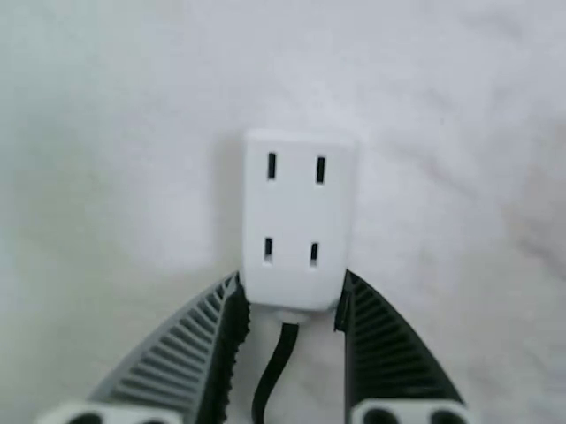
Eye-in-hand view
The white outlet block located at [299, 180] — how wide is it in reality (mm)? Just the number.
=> 27
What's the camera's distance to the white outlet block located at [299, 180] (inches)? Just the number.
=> 3.9
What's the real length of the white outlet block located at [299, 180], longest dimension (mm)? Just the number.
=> 48
